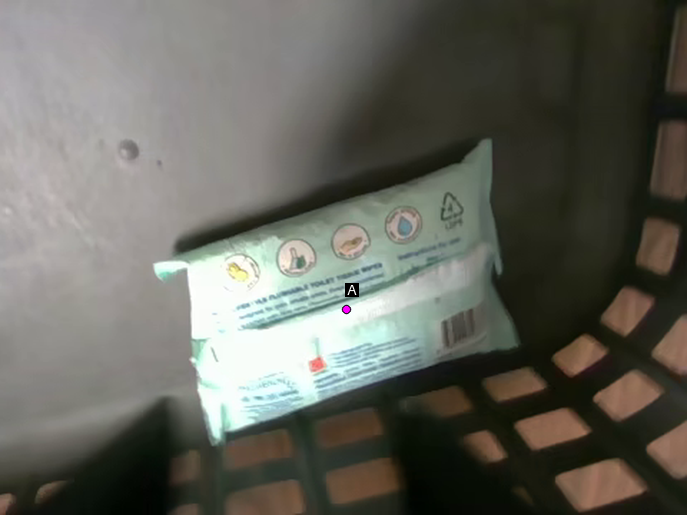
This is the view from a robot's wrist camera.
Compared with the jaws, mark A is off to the right.
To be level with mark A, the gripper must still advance 0.063m.
